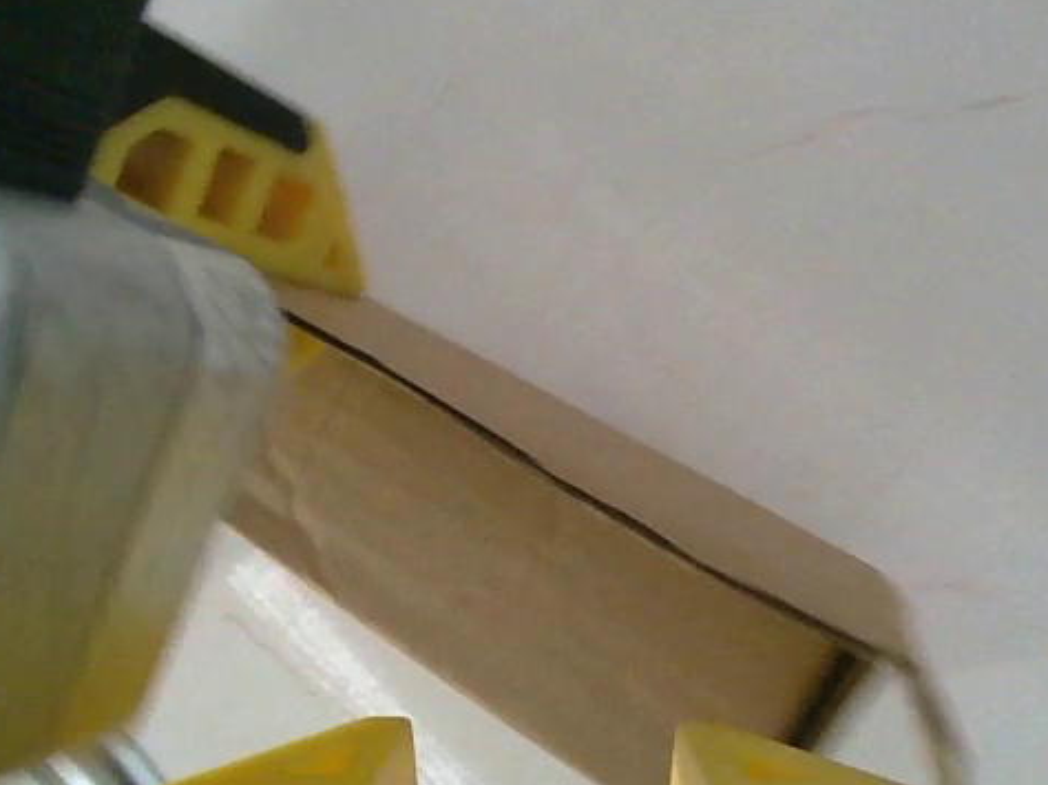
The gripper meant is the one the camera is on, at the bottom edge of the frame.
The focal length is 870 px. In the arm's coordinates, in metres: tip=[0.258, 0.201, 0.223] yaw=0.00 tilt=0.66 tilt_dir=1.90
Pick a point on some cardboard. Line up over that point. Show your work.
Cardboard: at (388, 427)
Going straight down, the gripper lands at: (691, 637)
Error right in the image ~ -0.043 m
Error up in the image ~ 0.046 m
Image right, in the arm's axes = (cos(yaw), sin(yaw)) = (cos(0.00), sin(0.00)) = (1.000, 0.000)
Image up, in the arm's axes = (-sin(yaw), cos(yaw)) = (0.000, 1.000)
Move = error right * image right + error up * image up = -0.043 * (1.000, 0.000) + 0.046 * (0.000, 1.000) = (-0.043, 0.046) m
Target = tip + move = (0.258, 0.201) + (-0.043, 0.046) = (0.215, 0.247) m
Length of the move = sqrt((-0.043)**2 + 0.046**2) = 0.063 m
Lined up before the move (within 0.02 m)? 0.063 >= 0.02, so no
